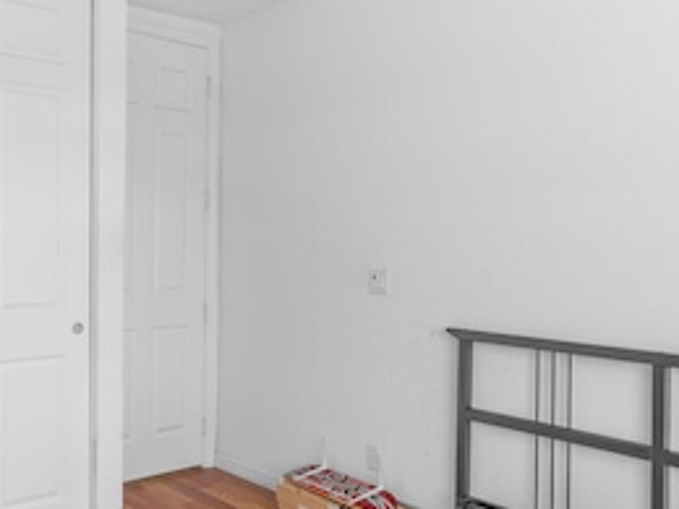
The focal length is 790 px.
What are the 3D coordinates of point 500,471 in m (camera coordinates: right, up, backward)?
(0.62, -0.85, -3.20)

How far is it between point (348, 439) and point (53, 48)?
2218mm

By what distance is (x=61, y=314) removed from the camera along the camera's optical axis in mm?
3240

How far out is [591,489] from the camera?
2.93 m

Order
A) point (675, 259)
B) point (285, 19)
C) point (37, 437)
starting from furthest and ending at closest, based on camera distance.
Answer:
1. point (285, 19)
2. point (37, 437)
3. point (675, 259)

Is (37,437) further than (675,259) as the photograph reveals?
Yes

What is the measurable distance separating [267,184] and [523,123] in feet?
5.15

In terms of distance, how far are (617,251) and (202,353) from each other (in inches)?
99.2

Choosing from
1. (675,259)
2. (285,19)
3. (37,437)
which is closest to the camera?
(675,259)

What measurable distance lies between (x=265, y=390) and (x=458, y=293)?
1402 millimetres

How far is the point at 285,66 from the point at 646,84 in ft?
6.38

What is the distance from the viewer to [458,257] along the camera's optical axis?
3.33m

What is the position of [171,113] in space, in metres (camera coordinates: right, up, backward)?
(-0.95, 0.79, -4.33)

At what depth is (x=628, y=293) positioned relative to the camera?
2.81 meters

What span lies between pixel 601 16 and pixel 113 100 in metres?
1.97

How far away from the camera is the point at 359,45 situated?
374cm

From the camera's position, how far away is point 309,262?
3994 millimetres

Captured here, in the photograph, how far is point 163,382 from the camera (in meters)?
4.36

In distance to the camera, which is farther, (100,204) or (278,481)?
(278,481)

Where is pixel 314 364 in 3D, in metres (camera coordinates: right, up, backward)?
(-0.14, -0.55, -3.97)

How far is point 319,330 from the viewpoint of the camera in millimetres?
3939

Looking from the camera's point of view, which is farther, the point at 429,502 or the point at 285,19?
the point at 285,19

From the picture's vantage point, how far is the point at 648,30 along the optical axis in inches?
108
